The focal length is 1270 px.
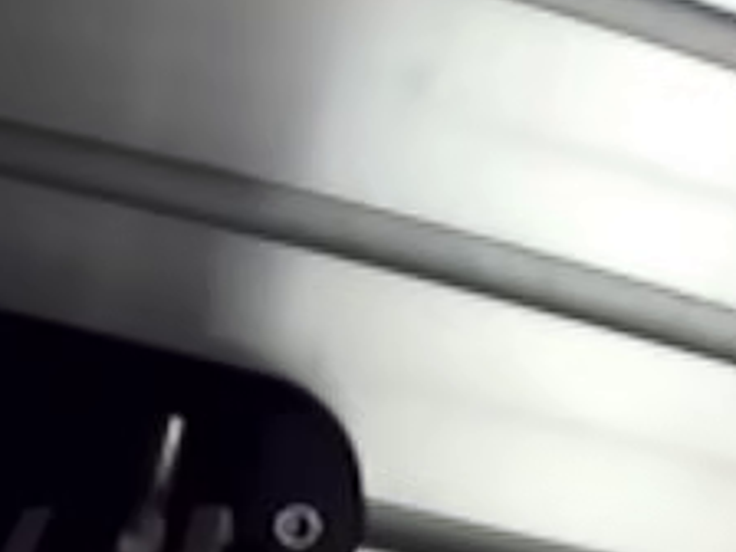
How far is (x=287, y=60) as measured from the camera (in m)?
0.206

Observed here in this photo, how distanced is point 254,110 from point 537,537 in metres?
0.093

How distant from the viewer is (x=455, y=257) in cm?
21.9

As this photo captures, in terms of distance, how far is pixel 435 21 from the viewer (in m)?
0.206

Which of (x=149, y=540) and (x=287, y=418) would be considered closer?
(x=149, y=540)

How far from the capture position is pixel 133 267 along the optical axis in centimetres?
21.1

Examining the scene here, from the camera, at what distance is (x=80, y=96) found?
205 mm

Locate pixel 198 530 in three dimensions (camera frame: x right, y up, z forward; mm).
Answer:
(-22, -34, 164)

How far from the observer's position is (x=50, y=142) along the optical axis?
0.695 feet

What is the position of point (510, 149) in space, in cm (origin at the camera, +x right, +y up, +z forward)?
(2.4, 2.1, 21.0)

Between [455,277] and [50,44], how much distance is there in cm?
8.0

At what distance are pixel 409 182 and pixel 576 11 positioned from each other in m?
0.042

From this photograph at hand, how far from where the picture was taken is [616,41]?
0.208 meters

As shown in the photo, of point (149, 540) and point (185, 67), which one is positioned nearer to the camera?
point (149, 540)

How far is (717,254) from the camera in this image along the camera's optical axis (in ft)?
0.705

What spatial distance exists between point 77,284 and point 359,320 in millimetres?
48

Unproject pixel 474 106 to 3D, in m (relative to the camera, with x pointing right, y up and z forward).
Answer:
(0.018, 0.028, 0.209)

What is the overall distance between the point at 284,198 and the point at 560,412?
6.1 cm

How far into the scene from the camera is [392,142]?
0.209 metres

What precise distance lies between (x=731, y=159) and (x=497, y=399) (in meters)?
0.059
